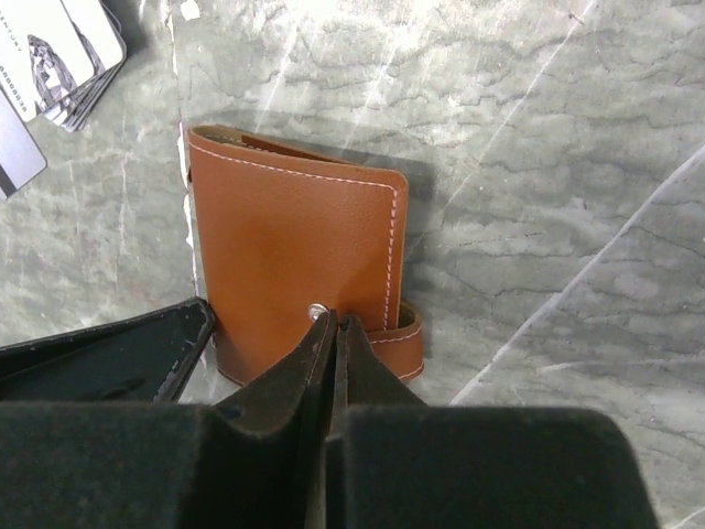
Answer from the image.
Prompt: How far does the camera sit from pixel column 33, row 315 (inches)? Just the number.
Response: 11.4

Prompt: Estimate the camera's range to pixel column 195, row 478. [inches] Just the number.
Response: 1.3

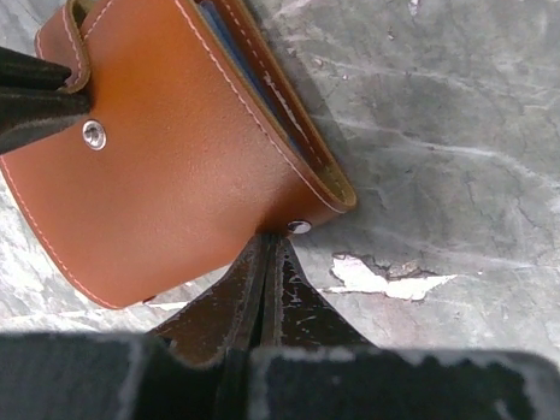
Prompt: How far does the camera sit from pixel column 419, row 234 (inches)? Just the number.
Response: 5.4

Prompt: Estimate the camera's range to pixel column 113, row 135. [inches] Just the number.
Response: 5.8

